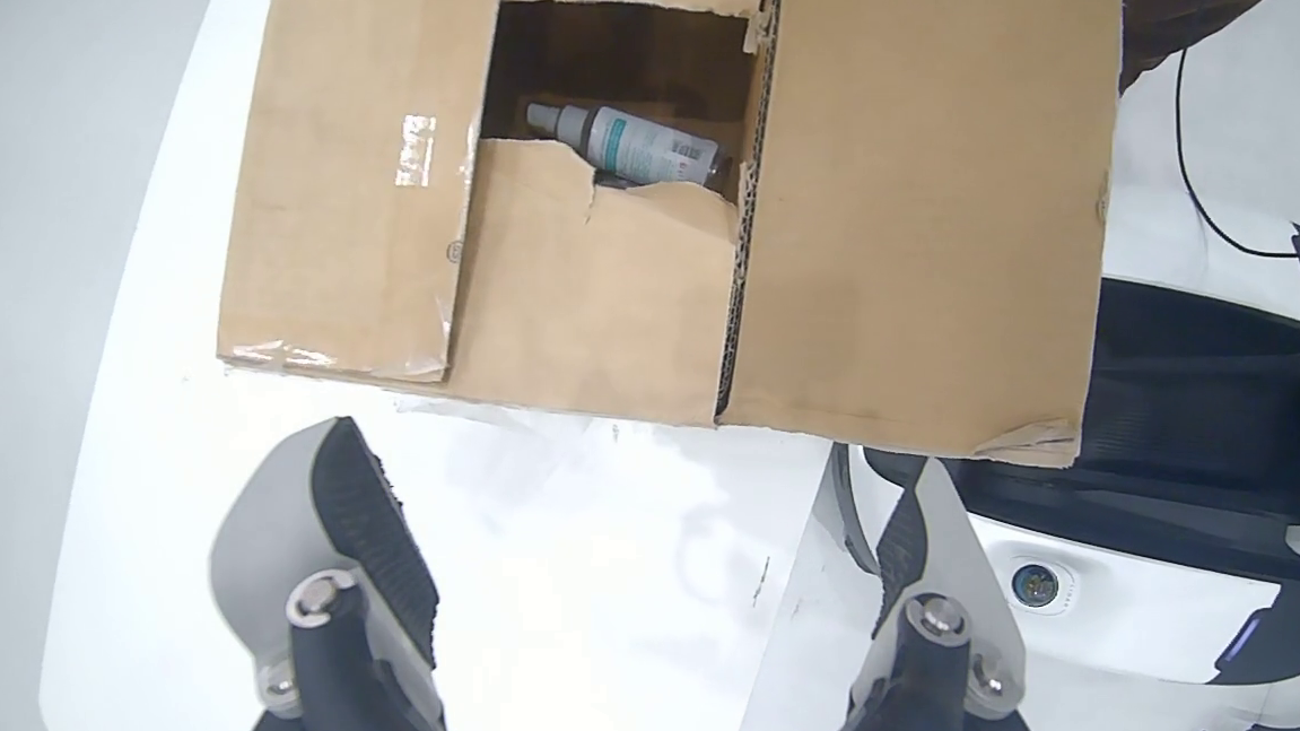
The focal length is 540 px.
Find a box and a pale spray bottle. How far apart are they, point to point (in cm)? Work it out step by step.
Box: at (913, 116), depth ≈ 19.1 cm
Pale spray bottle: at (634, 148), depth ≈ 34.7 cm
Offset across the image ≈ 12.6 cm
Depth offset = 34.7 - 19.1 = 15.6 cm
Distance = sqrt(offset across the image^2 + depth offset^2) = sqrt(12.6^2 + 15.6^2) = 20.1 cm
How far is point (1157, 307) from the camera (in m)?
0.596
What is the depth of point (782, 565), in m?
0.382
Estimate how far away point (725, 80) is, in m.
0.375
